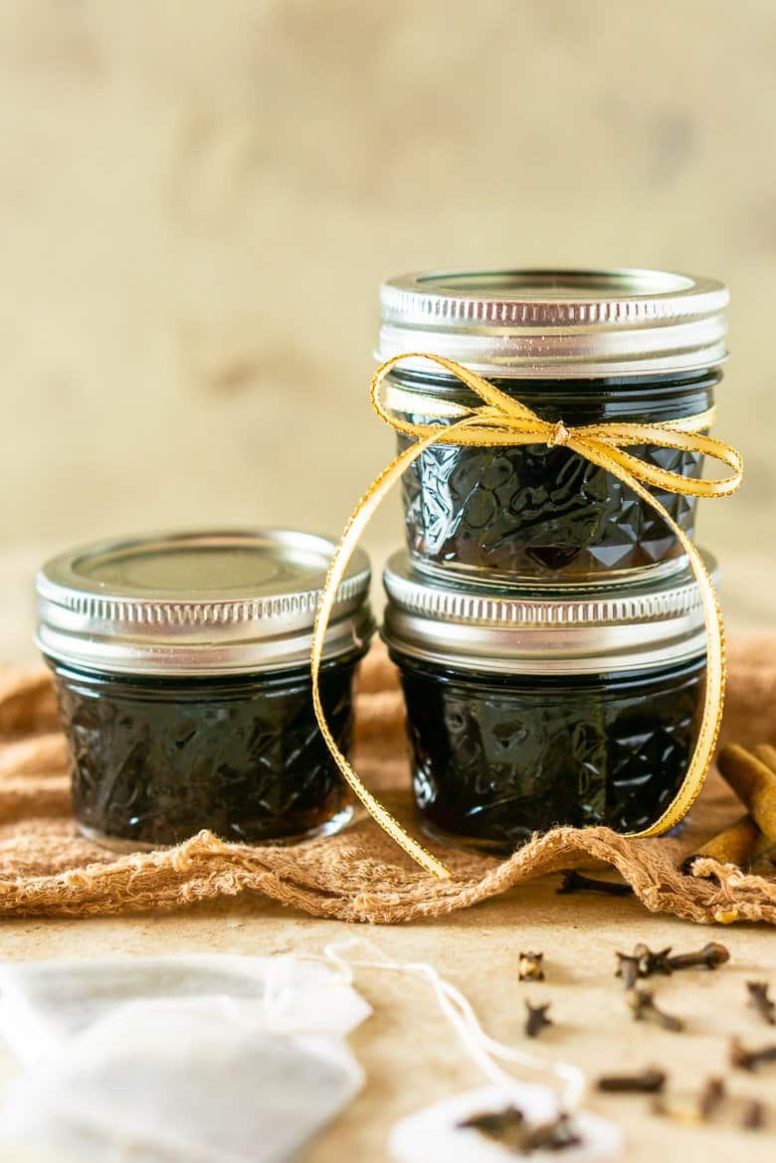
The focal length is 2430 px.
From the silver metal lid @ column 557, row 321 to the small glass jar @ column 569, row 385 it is 1.3 centimeters.
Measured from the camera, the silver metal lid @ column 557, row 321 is 50.1 centimeters away.
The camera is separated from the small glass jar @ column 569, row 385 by 50.3 centimeters.
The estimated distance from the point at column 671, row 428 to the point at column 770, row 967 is 11.3 centimeters.
